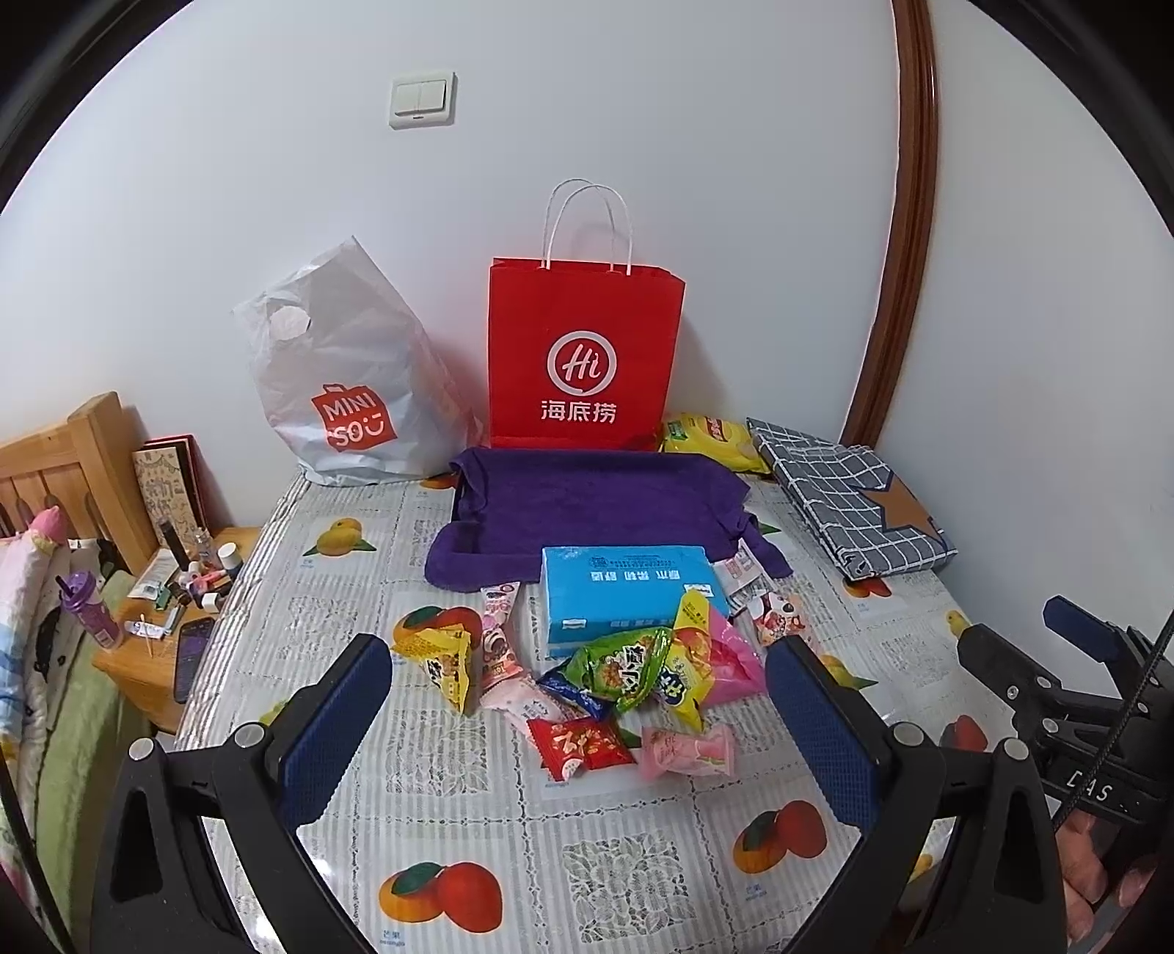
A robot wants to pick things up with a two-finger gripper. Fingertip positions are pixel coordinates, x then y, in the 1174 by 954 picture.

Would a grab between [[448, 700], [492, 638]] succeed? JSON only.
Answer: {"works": true}

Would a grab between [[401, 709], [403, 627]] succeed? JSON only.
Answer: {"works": false, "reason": "slips"}

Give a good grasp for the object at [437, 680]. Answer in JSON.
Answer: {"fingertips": [[429, 692], [453, 625]]}

